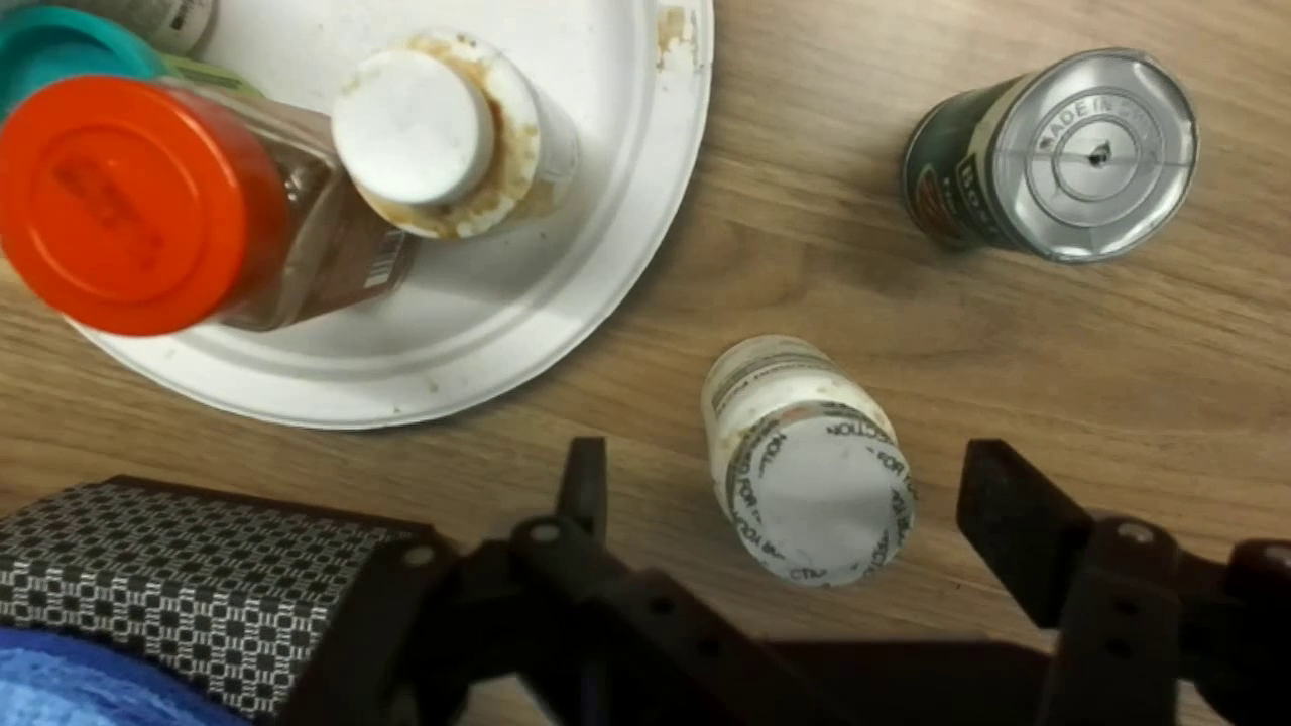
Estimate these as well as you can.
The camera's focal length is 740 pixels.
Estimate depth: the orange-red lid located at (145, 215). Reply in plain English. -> The estimated depth of the orange-red lid located at (145, 215) from the camera is 12.4 centimetres.
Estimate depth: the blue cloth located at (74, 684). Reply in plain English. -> The estimated depth of the blue cloth located at (74, 684) from the camera is 17.8 centimetres.
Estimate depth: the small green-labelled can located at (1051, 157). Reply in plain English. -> The estimated depth of the small green-labelled can located at (1051, 157) from the camera is 16.1 centimetres.
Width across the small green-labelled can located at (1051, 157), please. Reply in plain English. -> The small green-labelled can located at (1051, 157) is roughly 4.4 centimetres across.
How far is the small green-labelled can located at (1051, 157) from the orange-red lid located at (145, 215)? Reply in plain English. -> The small green-labelled can located at (1051, 157) and the orange-red lid located at (145, 215) sit about 17.7 centimetres from each other.
